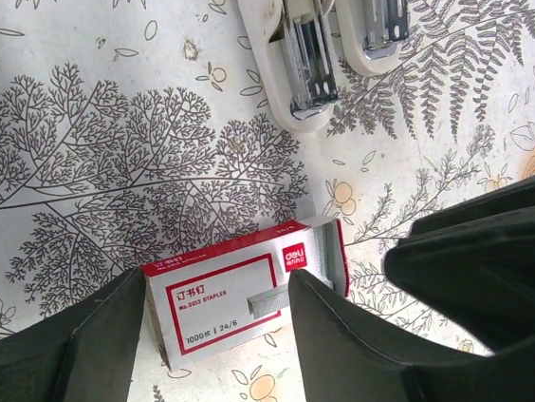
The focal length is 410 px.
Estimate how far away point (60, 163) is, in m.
0.138
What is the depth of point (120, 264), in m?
0.150
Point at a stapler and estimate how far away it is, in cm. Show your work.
Location: (379, 43)
Endpoints: (340, 32), (408, 32)
Apparent size = 408 - 340 = 68 px
Physical size ≈ 2.8 cm
Depth = focal length × physical size / apparent size = 410 × 2.8 / 68 = 16.9 cm
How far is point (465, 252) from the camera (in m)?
0.115
